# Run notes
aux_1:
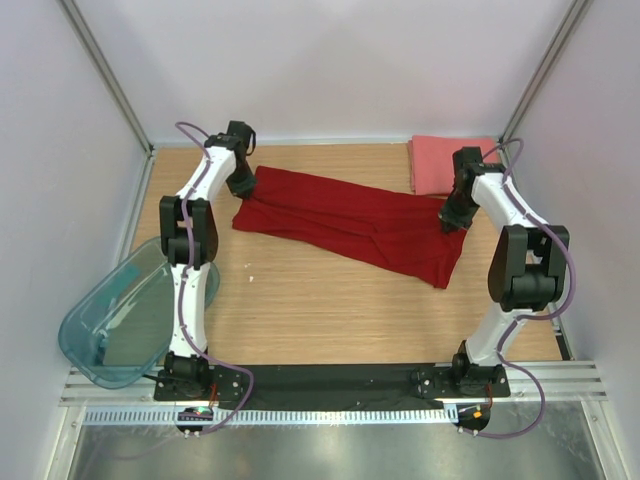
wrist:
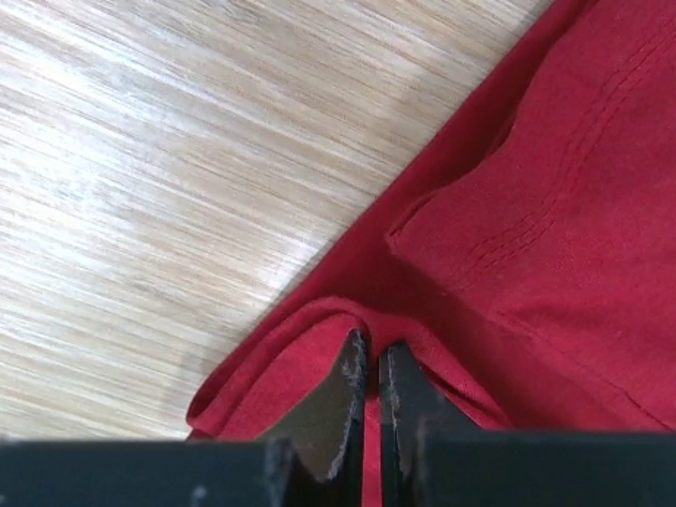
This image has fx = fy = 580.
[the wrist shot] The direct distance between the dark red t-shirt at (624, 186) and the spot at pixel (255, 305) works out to 11.4 centimeters.
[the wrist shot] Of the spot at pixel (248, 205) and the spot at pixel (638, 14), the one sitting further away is the spot at pixel (248, 205).
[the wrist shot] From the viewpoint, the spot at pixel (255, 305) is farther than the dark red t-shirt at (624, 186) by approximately 2.8 centimeters.
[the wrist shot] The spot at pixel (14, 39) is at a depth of 14.9 centimeters.
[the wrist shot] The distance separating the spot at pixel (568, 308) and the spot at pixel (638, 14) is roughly 8.3 centimeters.
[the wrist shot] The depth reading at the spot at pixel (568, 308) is 17.0 centimeters.
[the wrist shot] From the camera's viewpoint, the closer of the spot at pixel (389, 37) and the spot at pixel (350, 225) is the spot at pixel (389, 37).
